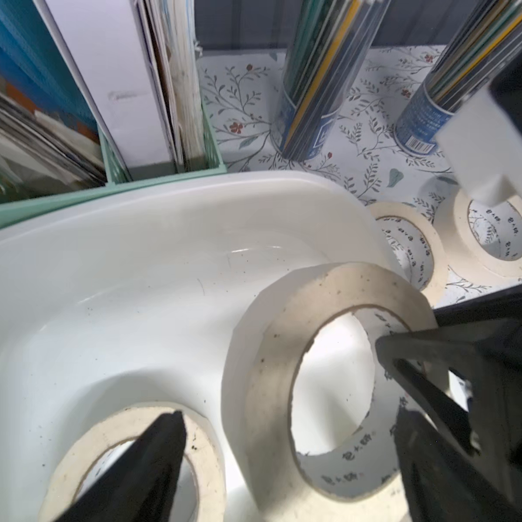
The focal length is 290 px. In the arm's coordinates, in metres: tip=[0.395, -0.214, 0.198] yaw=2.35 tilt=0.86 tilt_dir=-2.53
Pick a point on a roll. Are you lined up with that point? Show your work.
Roll: pixel (343, 484)
Where the gripper would land if it went straight down: (277, 420)
Error right in the image ≈ 0.038 m
Error up in the image ≈ -0.029 m
Image right, in the arm's axes = (cos(yaw), sin(yaw)) = (cos(2.35), sin(2.35)) = (-0.703, 0.711)
Image up, in the arm's axes = (-sin(yaw), cos(yaw)) = (-0.711, -0.703)
Move = error right × image right + error up × image up = 0.038 × (-0.703, 0.711) + (-0.029) × (-0.711, -0.703) = (-0.006, 0.047) m
Goal = tip + move = (0.395, -0.214) + (-0.006, 0.047) = (0.389, -0.167) m
Distance to move = √((-0.006)² + 0.047²) = 0.047 m
Lined up (within 0.02 m)? 0.047 ≥ 0.02, so no
